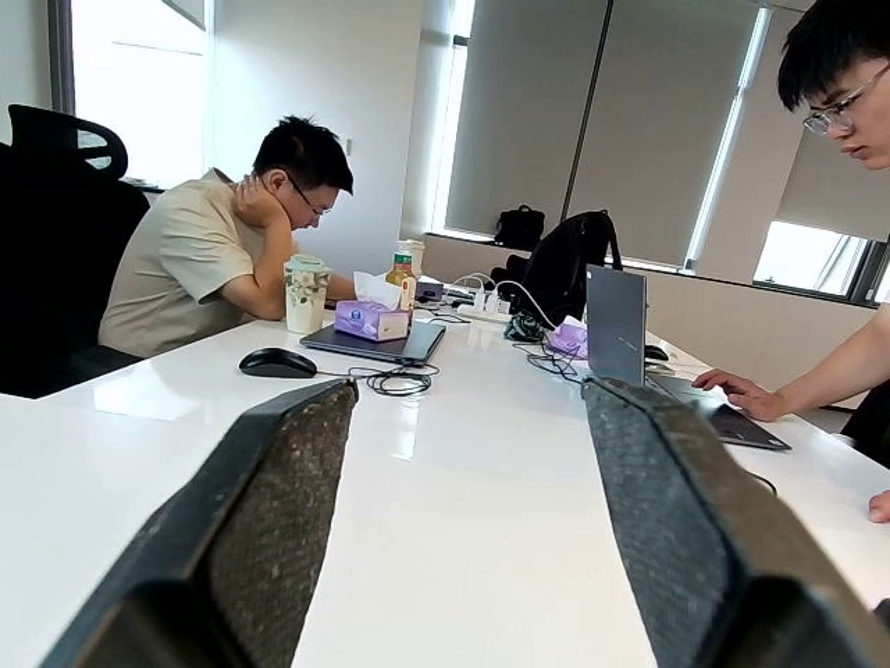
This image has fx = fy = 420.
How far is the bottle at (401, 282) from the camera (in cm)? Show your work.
True size ≈ 14.2 cm
Opposite edges: (395, 254), (409, 316)
Size in pixels = sqrt((409 - 395)^2 + (316 - 254)^2) = 64 px
Distance from the camera = focal length * true size / size in pixels = 420 * 14.2 / 64 = 93.2 cm
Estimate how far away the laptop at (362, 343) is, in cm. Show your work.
True size ≈ 27.5 cm
Opposite edges: (302, 343), (438, 343)
Size in pixels = 438 - 302 = 136 px
Distance from the camera = focal length * true size / size in pixels = 420 * 27.5 / 136 = 84.9 cm
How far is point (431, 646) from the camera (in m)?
0.267
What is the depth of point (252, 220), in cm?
101.0
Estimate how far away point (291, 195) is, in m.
1.011
